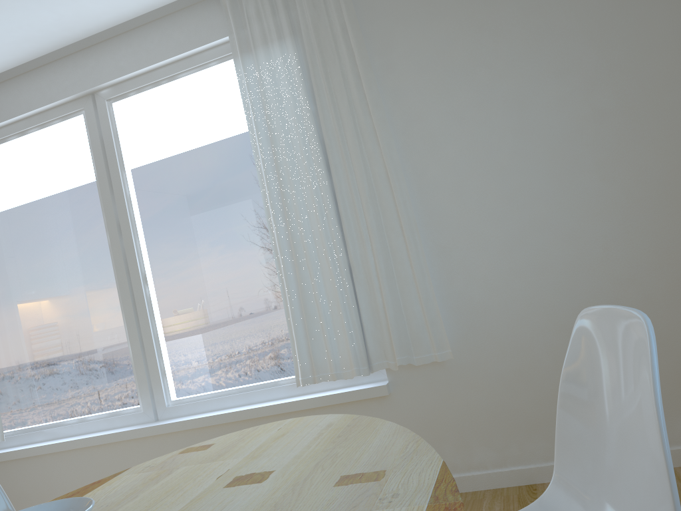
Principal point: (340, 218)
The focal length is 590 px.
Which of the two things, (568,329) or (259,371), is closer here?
(568,329)

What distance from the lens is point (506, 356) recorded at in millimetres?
2670

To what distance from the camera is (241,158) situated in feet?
10.5

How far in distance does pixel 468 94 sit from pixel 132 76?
1.90 metres

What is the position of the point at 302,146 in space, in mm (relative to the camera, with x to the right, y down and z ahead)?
(-184, -350, 2877)

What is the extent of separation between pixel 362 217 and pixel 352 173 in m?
0.22

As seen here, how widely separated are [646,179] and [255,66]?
1.91m

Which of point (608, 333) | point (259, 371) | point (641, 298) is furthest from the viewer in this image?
point (259, 371)

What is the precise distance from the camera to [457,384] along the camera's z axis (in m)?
2.73

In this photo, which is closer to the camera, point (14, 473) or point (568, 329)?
point (568, 329)

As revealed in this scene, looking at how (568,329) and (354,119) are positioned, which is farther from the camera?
(354,119)

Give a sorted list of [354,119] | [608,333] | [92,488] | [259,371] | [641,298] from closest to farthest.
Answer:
[608,333] < [92,488] < [641,298] < [354,119] < [259,371]

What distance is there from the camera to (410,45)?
2840 mm

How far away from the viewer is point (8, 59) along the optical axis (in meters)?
3.32

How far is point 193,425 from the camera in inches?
121

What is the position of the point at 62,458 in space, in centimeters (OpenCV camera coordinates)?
(-159, 138, 337)

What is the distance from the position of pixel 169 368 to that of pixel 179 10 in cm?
198

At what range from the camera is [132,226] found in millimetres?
3363

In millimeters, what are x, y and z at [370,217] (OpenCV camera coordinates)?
(143, -5, 2775)

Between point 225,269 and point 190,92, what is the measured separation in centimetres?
101

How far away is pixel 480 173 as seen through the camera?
273 centimetres

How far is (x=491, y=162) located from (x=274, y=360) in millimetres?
1504

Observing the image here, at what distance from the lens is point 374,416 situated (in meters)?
2.84
